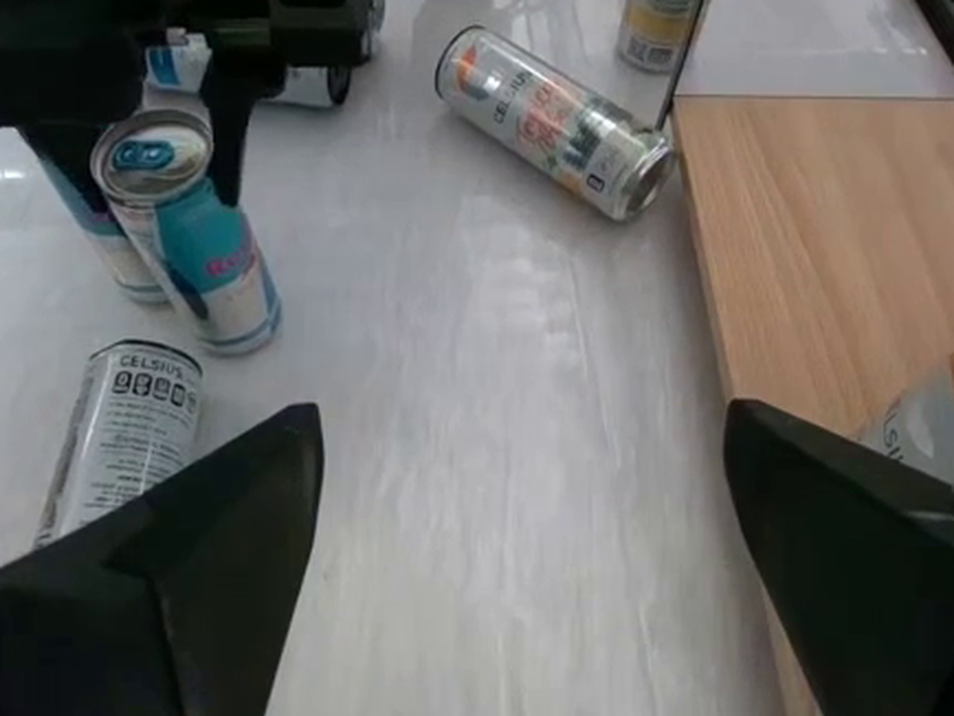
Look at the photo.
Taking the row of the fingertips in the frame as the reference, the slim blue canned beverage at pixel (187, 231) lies above it.
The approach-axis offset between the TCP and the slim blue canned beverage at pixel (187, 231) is 20.9 centimetres.
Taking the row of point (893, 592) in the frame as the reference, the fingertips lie above it.
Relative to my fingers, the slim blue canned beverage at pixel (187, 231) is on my left.
